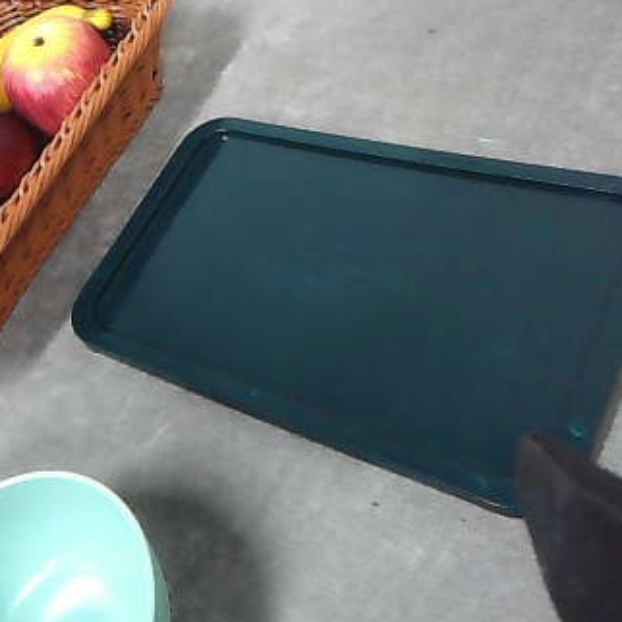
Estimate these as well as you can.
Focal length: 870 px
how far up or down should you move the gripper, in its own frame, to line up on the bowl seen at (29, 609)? Go 0.213 m down.
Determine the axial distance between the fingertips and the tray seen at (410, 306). About 0.261 m.
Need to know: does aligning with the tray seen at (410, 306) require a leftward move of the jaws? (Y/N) N
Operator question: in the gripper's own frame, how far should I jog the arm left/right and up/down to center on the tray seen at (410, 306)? Move the gripper 0.098 m right and 0.095 m down.
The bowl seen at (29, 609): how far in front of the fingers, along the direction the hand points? 0.198 m forward.
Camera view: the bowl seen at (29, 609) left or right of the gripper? The answer is left.
